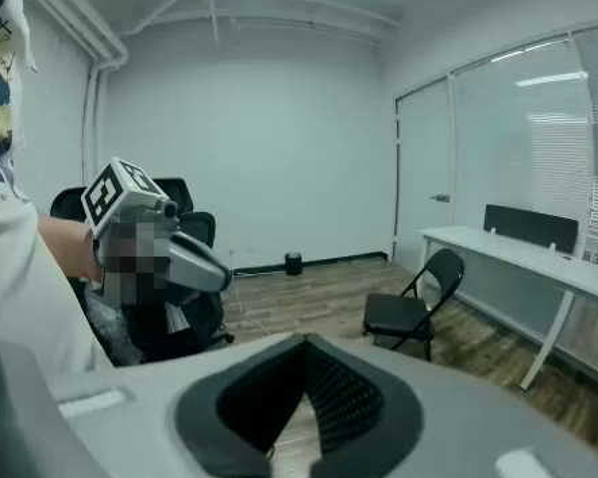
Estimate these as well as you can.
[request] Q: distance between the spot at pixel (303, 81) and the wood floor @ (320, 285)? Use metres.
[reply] 2.6
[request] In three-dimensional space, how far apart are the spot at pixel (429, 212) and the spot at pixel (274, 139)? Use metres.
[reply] 2.1
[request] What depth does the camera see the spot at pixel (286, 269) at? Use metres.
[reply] 2.6
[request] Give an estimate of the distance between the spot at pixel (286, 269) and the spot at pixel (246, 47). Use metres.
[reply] 3.0
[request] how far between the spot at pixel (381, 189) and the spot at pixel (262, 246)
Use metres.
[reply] 1.9
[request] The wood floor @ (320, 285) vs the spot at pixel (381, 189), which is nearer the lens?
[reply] wood floor @ (320, 285)
